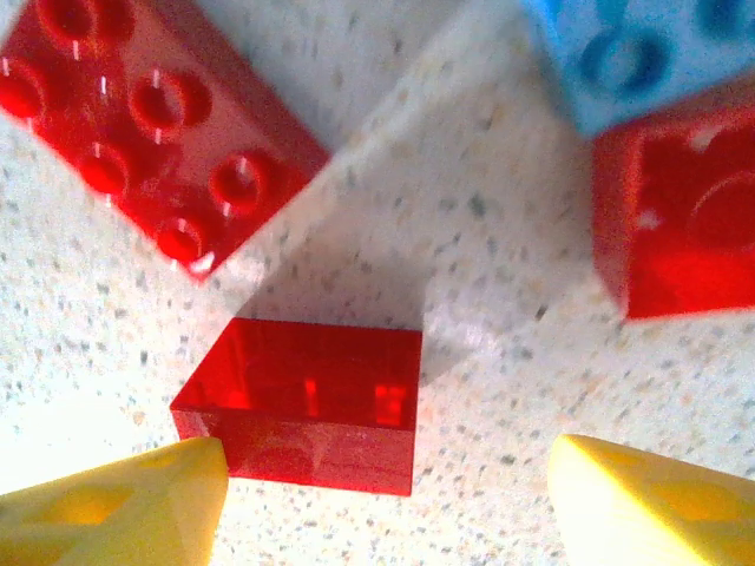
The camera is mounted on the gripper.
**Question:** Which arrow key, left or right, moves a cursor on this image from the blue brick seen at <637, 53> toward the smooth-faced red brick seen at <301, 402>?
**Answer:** Left

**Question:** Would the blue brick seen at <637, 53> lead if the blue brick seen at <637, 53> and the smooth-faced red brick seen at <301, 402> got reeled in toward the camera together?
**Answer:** Yes

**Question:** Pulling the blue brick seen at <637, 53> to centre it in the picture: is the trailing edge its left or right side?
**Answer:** Right

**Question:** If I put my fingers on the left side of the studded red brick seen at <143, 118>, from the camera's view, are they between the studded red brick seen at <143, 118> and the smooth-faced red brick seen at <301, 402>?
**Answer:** No

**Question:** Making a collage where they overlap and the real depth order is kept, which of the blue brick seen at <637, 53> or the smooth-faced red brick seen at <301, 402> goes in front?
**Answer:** The blue brick

